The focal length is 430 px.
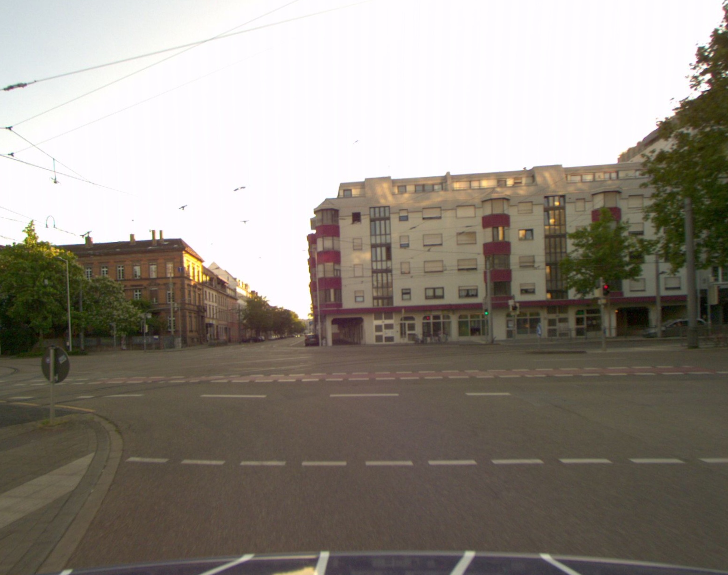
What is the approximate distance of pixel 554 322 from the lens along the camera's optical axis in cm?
4534

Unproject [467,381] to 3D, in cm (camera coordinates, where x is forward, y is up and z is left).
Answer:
(1232, -272, -287)

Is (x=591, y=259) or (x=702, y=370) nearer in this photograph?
(x=702, y=370)

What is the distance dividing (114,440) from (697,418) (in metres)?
9.54

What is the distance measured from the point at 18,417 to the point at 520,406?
10.1 metres

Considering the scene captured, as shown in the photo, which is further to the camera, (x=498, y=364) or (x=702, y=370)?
(x=498, y=364)

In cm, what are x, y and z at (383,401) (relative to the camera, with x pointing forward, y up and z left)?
(950, -257, -40)

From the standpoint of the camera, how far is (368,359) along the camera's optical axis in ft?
69.5

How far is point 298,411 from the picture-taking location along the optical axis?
829 cm

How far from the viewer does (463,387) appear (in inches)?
448

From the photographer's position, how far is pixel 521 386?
11480mm

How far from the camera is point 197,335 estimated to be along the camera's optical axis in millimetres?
69063

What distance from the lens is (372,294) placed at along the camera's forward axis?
150ft

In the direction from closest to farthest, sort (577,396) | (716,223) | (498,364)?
(577,396), (498,364), (716,223)

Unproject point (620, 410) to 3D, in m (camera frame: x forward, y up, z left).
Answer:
(8.39, -2.35, -4.79)

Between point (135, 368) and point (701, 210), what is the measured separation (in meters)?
28.5

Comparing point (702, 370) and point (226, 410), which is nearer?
point (226, 410)

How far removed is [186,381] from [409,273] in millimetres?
34201

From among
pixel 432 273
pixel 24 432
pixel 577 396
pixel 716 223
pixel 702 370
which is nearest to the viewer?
pixel 24 432

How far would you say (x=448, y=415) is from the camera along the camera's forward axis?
26.0 feet

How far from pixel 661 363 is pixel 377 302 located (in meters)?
31.7

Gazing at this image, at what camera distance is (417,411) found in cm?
834

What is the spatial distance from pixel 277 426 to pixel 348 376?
7152 millimetres
